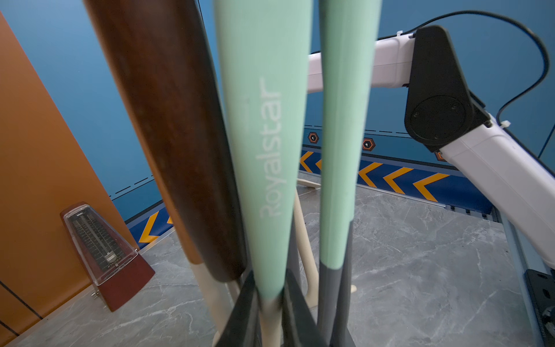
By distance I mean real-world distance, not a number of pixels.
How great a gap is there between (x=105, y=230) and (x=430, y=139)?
0.572m

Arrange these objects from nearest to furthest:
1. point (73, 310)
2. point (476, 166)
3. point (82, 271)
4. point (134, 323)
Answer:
point (476, 166) < point (134, 323) < point (73, 310) < point (82, 271)

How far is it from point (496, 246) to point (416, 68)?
0.417m

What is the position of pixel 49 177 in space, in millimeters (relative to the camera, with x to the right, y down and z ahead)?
(-445, 13, 386)

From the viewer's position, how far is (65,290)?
0.438 m

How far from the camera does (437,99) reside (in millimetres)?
242

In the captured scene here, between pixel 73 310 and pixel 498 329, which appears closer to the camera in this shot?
pixel 498 329

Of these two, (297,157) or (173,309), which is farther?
(173,309)

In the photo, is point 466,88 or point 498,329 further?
point 498,329

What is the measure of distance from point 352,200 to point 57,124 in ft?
1.829

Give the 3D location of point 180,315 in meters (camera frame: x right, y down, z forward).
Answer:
(-0.172, 0.256, 0.365)

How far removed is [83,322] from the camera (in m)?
0.378

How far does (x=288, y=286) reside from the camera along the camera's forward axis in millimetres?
80

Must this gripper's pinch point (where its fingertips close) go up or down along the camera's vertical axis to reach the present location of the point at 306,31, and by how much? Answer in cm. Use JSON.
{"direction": "up", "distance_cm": 7.9}

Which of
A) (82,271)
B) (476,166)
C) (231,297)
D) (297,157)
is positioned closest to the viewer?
(297,157)

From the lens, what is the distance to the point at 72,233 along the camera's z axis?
0.340m

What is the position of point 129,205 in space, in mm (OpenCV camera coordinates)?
(-375, 85, 510)

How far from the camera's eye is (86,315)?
0.390m

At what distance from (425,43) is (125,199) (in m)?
0.661

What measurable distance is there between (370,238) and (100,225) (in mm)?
573

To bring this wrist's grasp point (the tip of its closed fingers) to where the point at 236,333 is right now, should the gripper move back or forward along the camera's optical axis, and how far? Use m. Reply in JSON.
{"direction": "back", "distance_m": 0.036}

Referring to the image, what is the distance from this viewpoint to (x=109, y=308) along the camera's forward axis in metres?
0.384

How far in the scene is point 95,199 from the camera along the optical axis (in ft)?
1.477

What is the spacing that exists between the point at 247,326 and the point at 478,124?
0.334 meters

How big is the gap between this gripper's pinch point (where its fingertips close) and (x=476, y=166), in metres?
0.321

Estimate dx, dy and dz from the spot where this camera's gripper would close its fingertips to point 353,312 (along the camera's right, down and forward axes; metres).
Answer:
(0.141, 0.179, 0.240)

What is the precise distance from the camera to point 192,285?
1.360 ft
